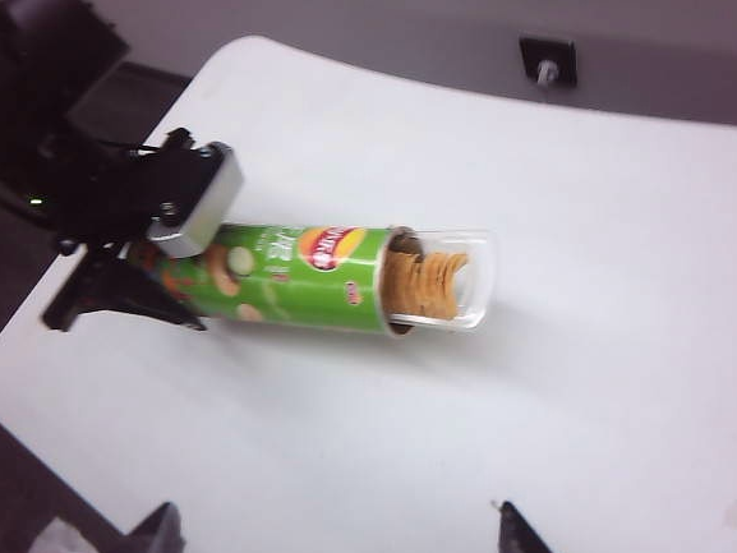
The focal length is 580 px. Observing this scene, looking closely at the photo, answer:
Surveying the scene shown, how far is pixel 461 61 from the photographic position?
1.06m

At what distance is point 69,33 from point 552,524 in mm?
387

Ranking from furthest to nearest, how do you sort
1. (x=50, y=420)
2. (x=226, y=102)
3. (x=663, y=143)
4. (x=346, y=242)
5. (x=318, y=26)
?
(x=318, y=26) → (x=226, y=102) → (x=50, y=420) → (x=663, y=143) → (x=346, y=242)

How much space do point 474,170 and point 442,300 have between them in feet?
0.59

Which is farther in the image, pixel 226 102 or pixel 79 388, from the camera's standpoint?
pixel 226 102

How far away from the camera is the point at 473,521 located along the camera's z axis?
0.34 metres

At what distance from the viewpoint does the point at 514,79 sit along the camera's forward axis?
3.340ft

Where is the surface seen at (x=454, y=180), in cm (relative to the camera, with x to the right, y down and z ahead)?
(7.0, -7.8, 47.4)

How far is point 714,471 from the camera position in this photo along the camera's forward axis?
12.20 inches

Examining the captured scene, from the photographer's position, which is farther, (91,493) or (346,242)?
(91,493)

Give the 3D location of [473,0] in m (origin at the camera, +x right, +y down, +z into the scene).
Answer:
(0.166, -0.436, 0.921)

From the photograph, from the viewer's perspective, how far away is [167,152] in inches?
14.43

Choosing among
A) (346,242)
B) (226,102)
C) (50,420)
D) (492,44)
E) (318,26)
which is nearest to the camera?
(346,242)

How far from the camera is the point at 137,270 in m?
0.39

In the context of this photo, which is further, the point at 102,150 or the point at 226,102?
the point at 226,102

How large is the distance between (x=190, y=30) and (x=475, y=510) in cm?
160.0

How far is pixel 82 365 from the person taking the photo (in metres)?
0.52

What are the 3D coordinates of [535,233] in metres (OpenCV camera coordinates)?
(0.123, -0.032, 0.422)

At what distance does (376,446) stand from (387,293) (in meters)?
0.11

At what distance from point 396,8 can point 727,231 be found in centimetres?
82.6

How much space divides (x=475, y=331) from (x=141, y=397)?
275 millimetres

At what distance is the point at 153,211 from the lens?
1.119ft

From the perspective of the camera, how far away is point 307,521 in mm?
376
